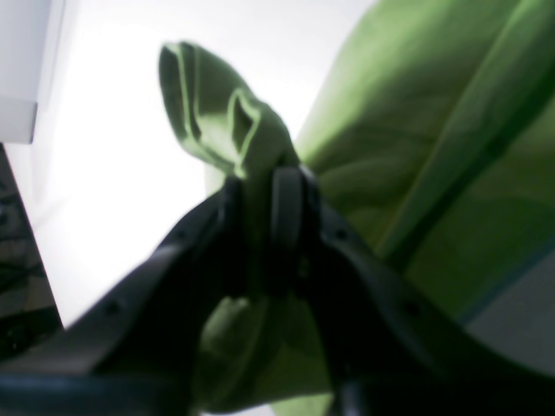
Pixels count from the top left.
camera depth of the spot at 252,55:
23.5 centimetres
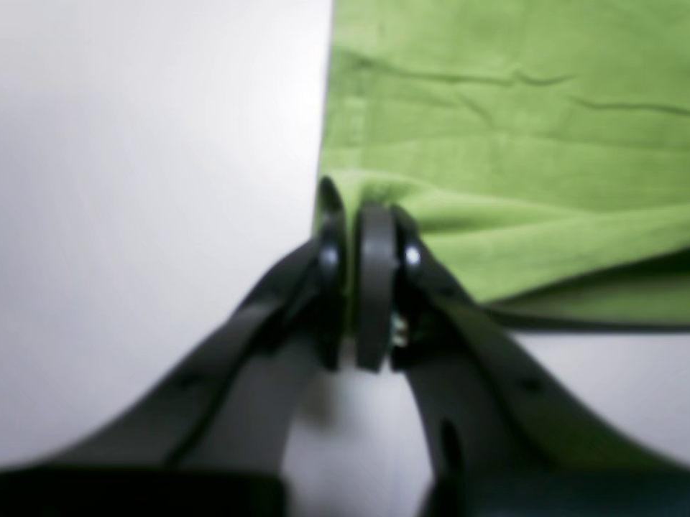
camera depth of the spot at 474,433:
6.6 centimetres
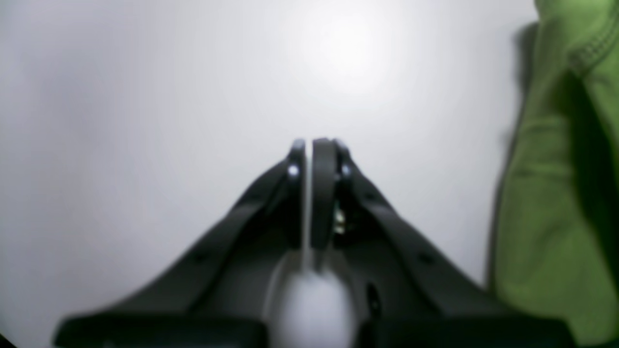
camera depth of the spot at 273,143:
13.0 centimetres
